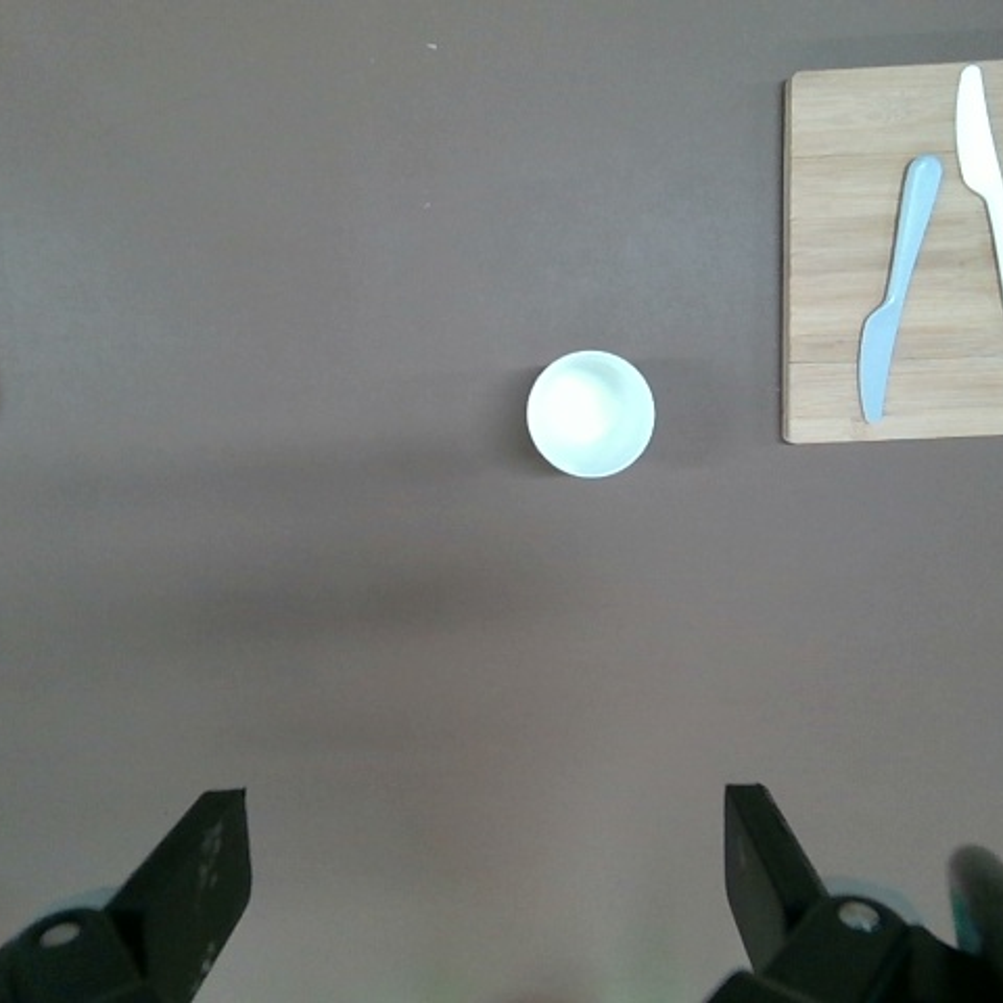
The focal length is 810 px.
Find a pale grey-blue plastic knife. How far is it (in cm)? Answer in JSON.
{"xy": [926, 172], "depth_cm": 52.7}
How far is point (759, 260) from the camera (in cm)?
54.8
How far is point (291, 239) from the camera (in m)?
0.546
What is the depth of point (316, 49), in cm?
52.3
